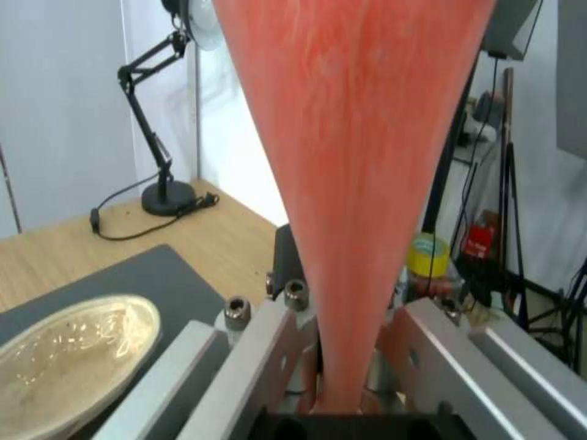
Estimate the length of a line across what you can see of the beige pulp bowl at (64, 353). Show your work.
Actual size ≈ 13.7 cm
Edges: (42, 320), (102, 410)
Apparent size = √((102 - 42)² + (410 - 320)²) = 108 px
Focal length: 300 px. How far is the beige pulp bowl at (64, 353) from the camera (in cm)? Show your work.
Distance from the camera = focal length × actual size / apparent size = 300 × 13.7 / 108 = 38.1 cm
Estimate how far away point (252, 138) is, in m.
0.794
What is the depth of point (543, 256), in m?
2.035
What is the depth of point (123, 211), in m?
0.695
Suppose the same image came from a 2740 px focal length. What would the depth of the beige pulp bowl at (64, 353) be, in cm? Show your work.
Distance from the camera = focal length × actual size / apparent size = 2740 × 13.7 / 108 = 347.6 cm
